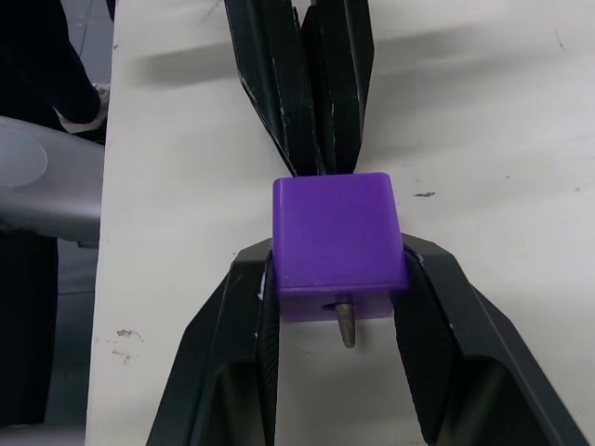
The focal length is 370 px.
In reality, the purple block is 28 millimetres wide.
